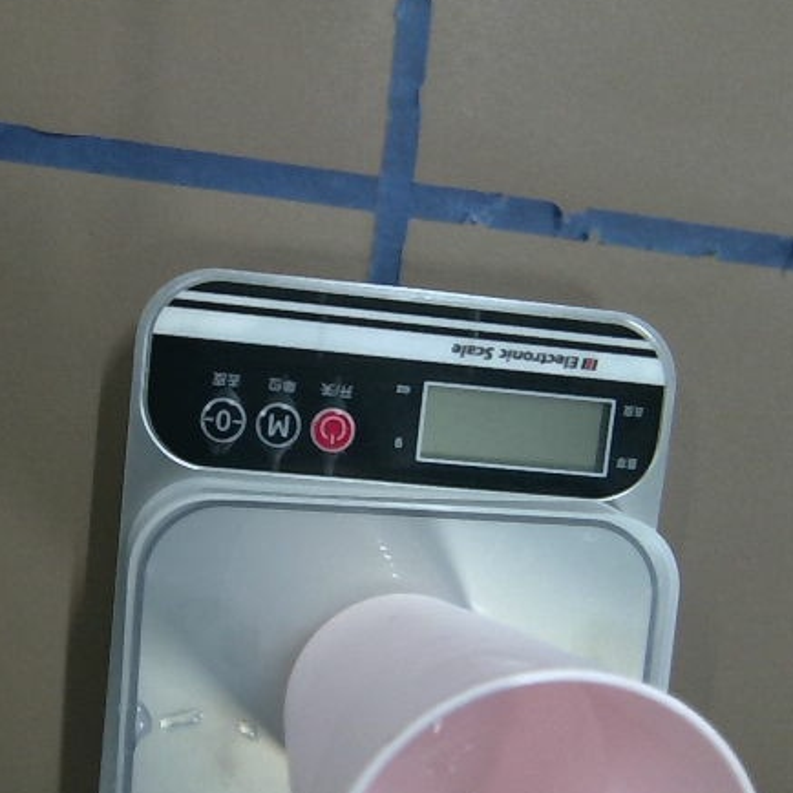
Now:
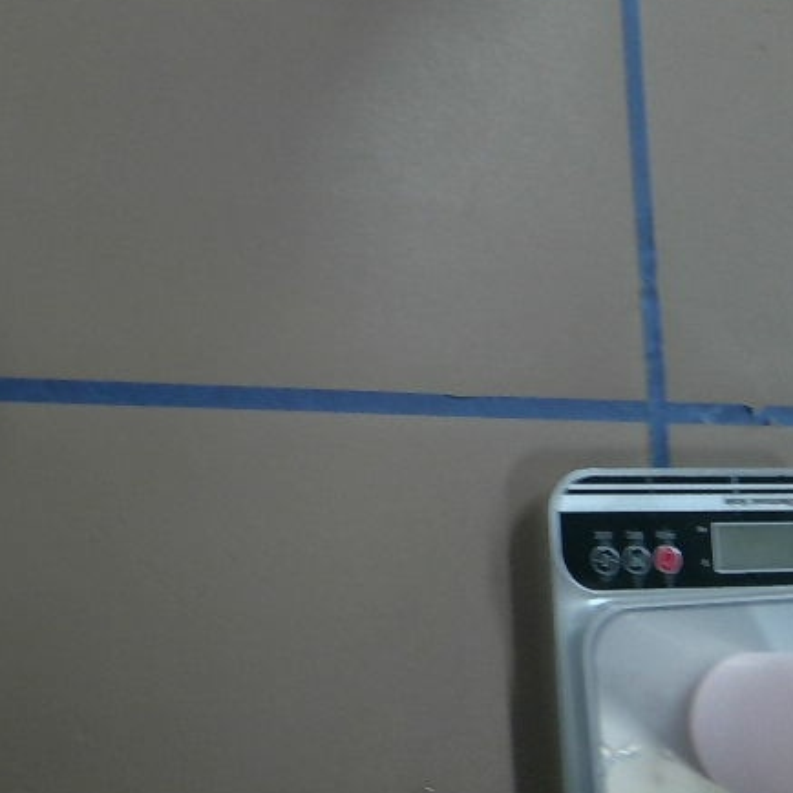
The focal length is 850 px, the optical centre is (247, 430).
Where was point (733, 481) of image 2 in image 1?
[475, 317]
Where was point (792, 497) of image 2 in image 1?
[574, 355]
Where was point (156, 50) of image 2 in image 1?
out of view
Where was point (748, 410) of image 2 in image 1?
[554, 211]
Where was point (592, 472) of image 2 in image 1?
[225, 275]
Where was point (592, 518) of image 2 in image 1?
[212, 349]
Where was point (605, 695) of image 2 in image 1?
[156, 629]
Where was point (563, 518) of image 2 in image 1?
[158, 343]
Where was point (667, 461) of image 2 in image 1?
[395, 277]
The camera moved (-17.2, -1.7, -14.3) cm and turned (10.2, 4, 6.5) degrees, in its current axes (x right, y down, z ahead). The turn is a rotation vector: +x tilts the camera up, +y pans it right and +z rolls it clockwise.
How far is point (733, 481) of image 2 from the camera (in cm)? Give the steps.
In image 1: (475, 317)
Lens distortion: small
Without the rotation = (475, 317) rotated by (-10.2, -4, -6.5) degrees = (405, 448)
Shift in x = 405 - 733 = -328 px
Pixels from centre = 405 - 247 = 158 px
Depth = (focal length * move right - pixels from centre * move ahead) / shift = (850 * (-17.2) - 158 * (-14.3)) / (-328) = (-14620 - (-2259.4)) / (-328) = -12360.6 / (-328) = 37.7 cm
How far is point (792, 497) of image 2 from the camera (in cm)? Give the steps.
In image 1: (574, 355)
Lens distortion: small
Without the rotation = (574, 355) rotated by (-10.2, -4, -6.5) degrees = (505, 474)
Shift in x = 505 - 792 = -287 px
Pixels from centre = 505 - 247 = 258 px
Depth = (focal length * move right - pixels from centre * move ahead) / shift = (850 * (-17.2) - 258 * (-14.3)) / (-287) = (-14620 - (-3689.4)) / (-287) = -10930.6 / (-287) = 38.1 cm
